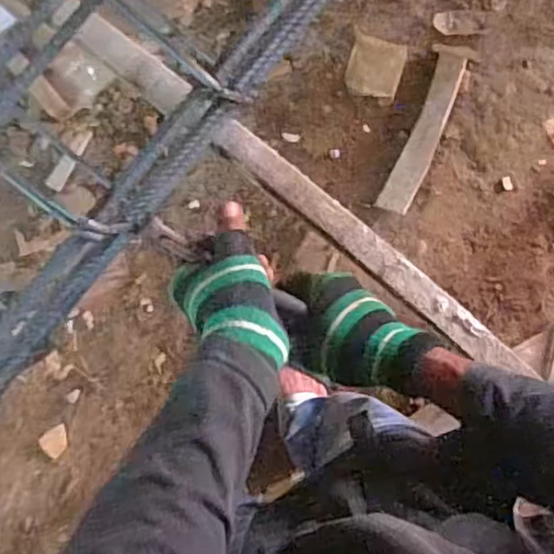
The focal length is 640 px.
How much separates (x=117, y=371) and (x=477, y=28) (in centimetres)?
105.9

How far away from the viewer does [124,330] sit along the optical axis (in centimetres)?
140.1

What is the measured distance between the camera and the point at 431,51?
1317mm

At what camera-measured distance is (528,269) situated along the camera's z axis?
1.30 m

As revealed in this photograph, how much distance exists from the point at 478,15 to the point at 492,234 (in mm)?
493

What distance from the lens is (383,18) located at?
133.7 cm

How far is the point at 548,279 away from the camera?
1295 mm

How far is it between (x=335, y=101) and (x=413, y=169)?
22.6 centimetres

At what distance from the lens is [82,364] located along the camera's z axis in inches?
55.50

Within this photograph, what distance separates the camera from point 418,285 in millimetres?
604

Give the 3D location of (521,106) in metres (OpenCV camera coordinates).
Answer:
(0.536, -0.373, 1.315)

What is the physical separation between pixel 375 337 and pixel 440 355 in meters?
0.06

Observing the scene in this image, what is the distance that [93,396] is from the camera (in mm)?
1409

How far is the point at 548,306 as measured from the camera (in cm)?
129.2

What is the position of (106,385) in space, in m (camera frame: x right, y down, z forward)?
(-0.337, 0.210, 1.405)

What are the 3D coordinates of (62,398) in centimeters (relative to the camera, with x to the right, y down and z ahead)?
(-42.2, 23.4, 140.8)

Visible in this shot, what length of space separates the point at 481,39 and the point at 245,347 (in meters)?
1.13
